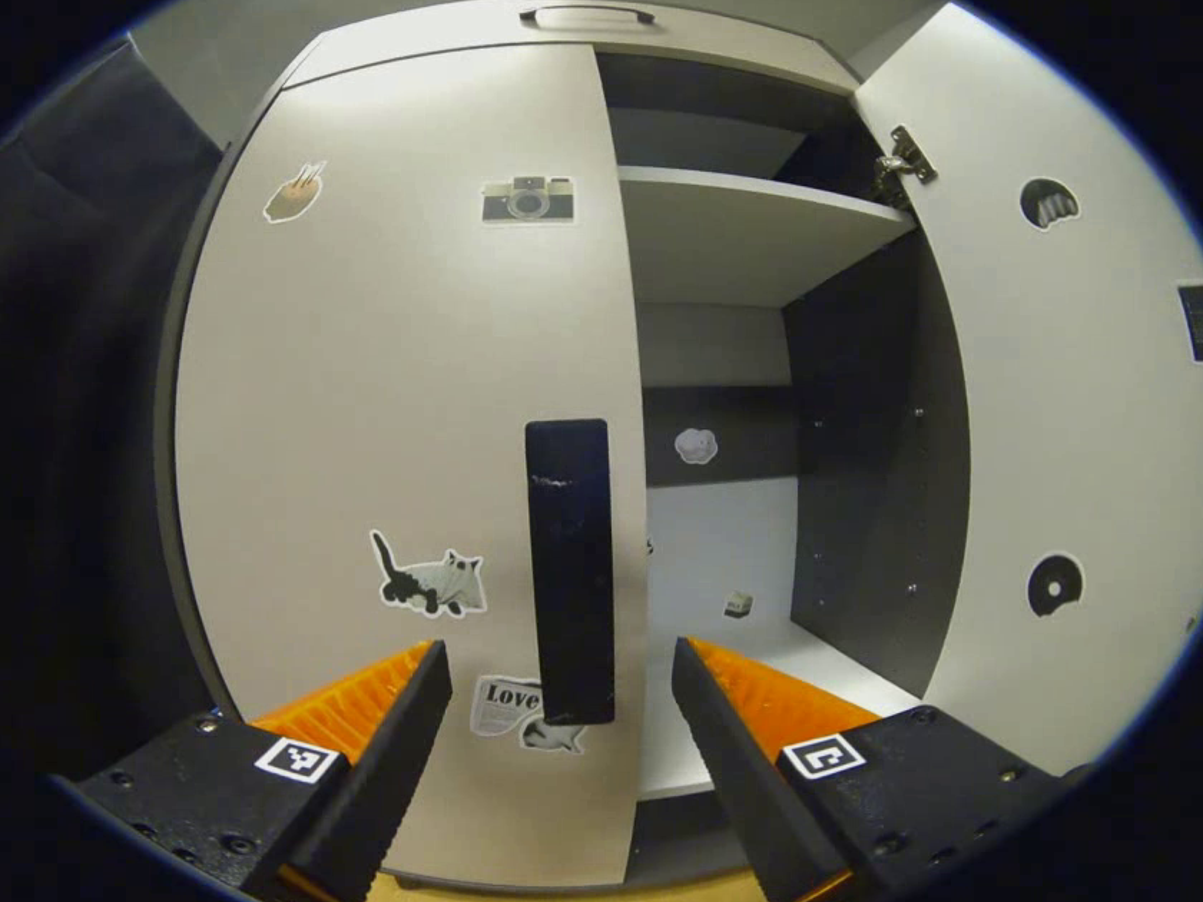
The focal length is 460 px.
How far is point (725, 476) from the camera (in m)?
0.478
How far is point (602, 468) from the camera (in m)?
0.157
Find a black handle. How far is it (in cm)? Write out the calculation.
Position in the image: (564, 444)
Endpoints: (532, 573), (612, 570)
Size in pixels = √((612 − 532)² + (573 − 570)²) = 80 px
True size ≈ 2.9 cm
Distance from the camera = focal length × true size / size in pixels = 460 × 2.9 / 80 = 16.7 cm
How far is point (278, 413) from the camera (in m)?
0.186
